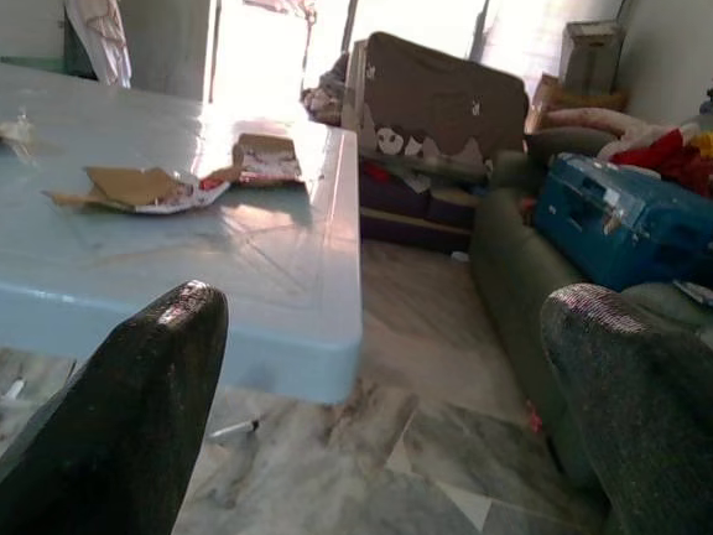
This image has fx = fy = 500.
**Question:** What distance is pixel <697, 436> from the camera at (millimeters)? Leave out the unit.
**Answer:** 65

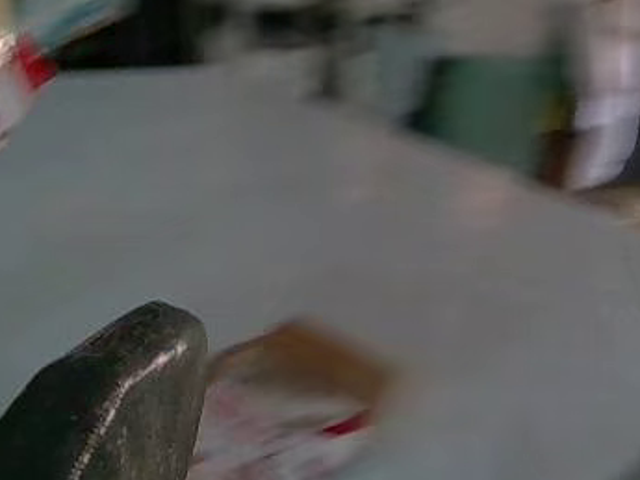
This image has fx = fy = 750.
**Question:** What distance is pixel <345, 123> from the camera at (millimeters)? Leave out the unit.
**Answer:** 901

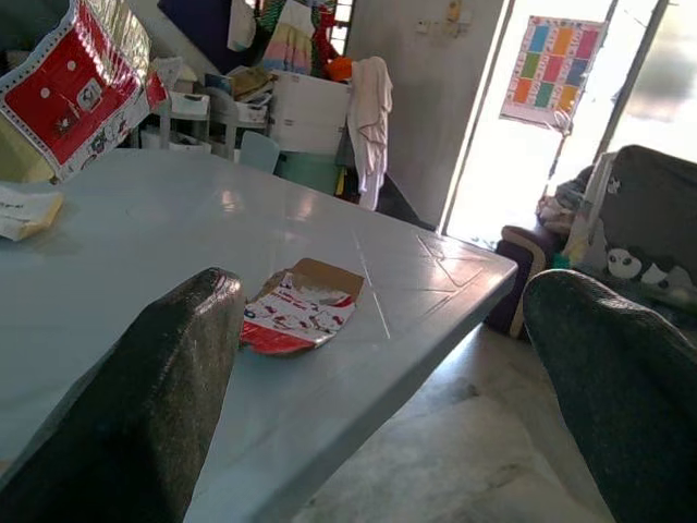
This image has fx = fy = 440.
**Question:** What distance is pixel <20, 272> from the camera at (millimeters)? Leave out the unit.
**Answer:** 357

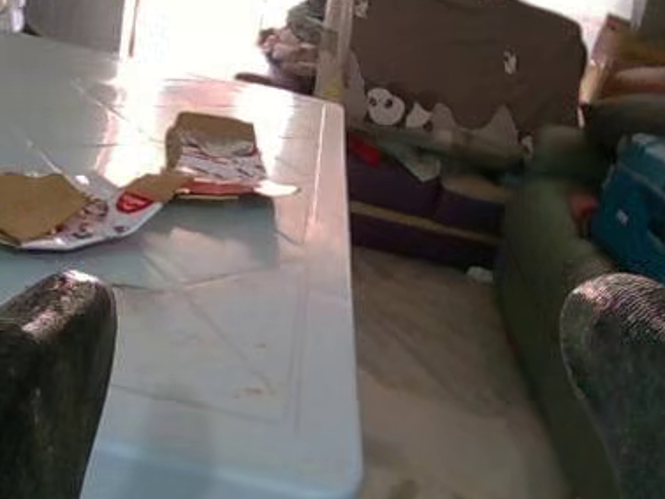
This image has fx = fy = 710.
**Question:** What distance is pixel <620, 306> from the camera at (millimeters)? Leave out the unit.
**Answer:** 94

